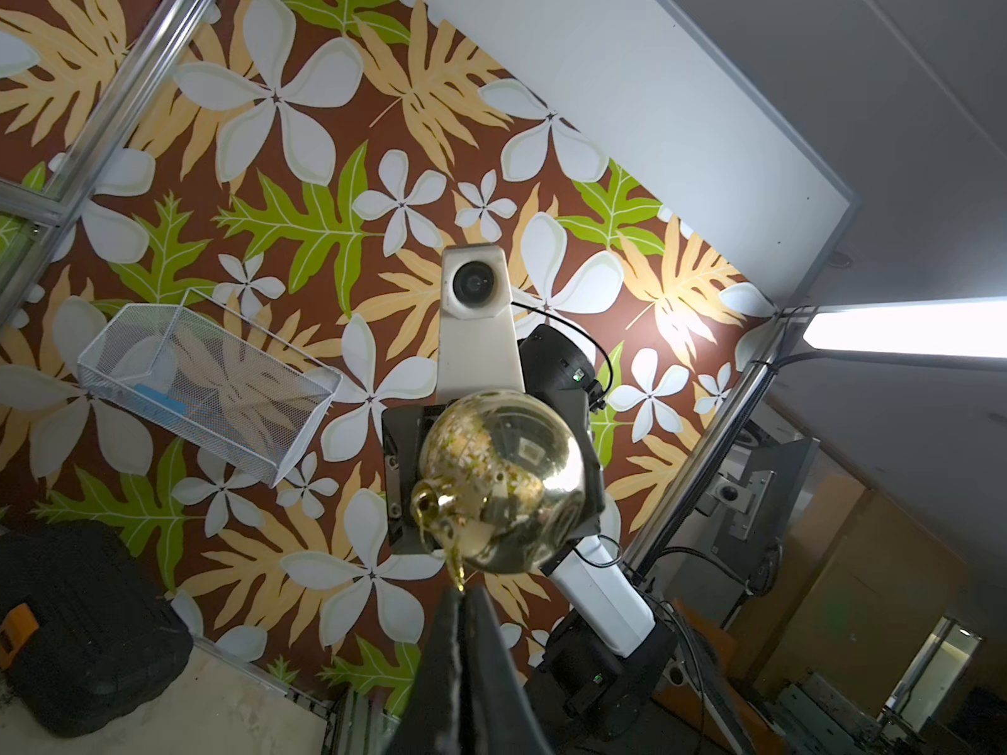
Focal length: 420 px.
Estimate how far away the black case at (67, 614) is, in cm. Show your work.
Real size ≈ 25.4 cm
Edges: (8, 533), (136, 707)
Size in pixels = √((136 − 8)² + (707 − 533)²) = 216 px
Depth = focal length × real size ÷ size in pixels = 420 × 25.4 ÷ 216 = 49.4 cm
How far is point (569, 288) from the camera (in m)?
0.693
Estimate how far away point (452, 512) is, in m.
0.124
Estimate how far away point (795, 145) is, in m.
0.754
